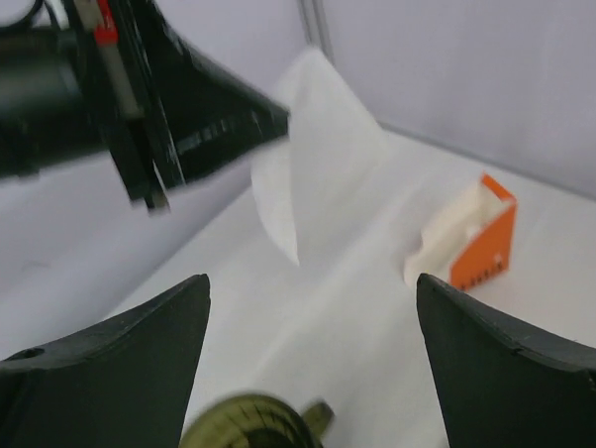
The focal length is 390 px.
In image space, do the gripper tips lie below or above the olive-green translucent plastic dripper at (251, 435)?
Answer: above
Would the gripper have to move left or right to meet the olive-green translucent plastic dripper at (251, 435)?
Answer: left
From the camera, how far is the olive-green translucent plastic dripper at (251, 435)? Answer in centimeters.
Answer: approximately 28.2 cm
